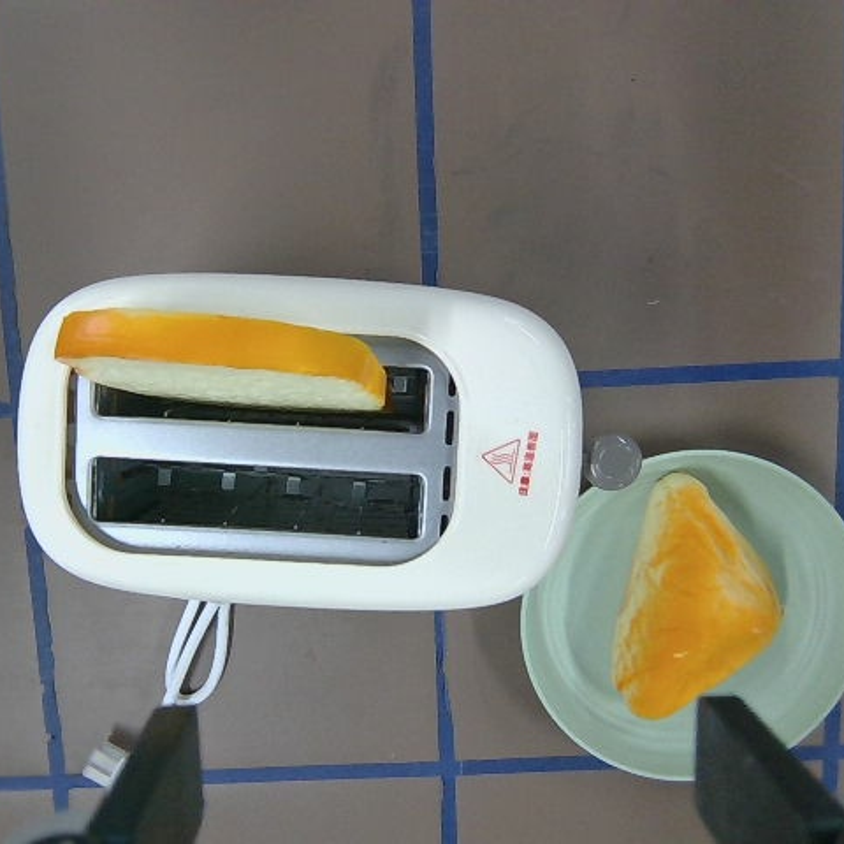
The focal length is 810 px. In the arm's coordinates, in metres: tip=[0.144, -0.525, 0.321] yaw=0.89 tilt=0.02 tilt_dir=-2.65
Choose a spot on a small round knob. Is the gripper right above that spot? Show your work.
Small round knob: pixel (616, 461)
Going straight down, the gripper lands at: (423, 535)
Offset right in the image ≈ 0.079 m
Offset up in the image ≈ 0.026 m
Image right, in the arm's axes = (cos(yaw), sin(yaw)) = (cos(0.89), sin(0.89)) = (0.629, 0.777)
Image up, in the arm's axes = (-sin(yaw), cos(yaw)) = (-0.777, 0.629)
Move = offset right · image right + offset up · image up = 0.079 · (0.629, 0.777) + 0.026 · (-0.777, 0.629) = (0.029, 0.078) m
Target = tip + move = (0.144, -0.525) + (0.029, 0.078) = (0.173, -0.447) m
Distance to move = √(0.029² + 0.078²) = 0.083 m
Lined up (within 0.02 m)? 0.083 ≥ 0.02, so no
